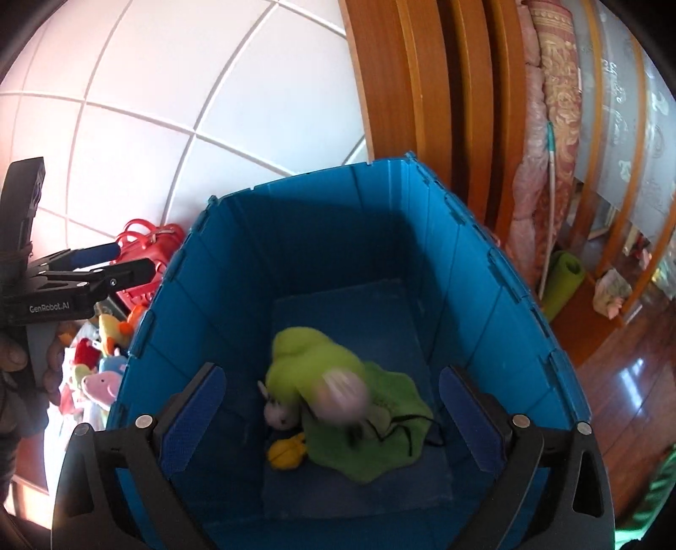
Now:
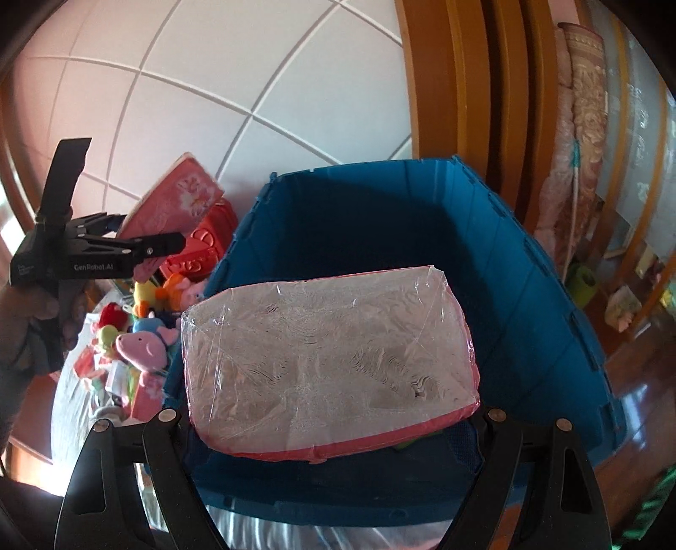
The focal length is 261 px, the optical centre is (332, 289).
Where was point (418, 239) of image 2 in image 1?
[378, 249]
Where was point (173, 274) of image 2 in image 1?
[135, 306]
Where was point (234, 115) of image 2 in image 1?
[178, 135]
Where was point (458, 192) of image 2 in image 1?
[414, 195]
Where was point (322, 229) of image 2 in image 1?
[271, 249]
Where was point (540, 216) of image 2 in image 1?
[515, 207]
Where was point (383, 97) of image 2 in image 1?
[332, 96]
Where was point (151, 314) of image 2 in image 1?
[116, 351]
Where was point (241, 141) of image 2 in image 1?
[187, 162]
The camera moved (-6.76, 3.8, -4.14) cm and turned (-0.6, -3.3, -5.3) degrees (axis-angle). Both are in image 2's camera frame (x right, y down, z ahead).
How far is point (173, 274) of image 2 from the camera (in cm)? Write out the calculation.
In image 1: (135, 306)
Lens distortion: too large to triangulate
Estimated depth ≈ 71.1 cm
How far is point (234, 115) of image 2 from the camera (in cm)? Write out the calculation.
In image 1: (178, 135)
Lens distortion: too large to triangulate
Estimated depth ≈ 58.0 cm
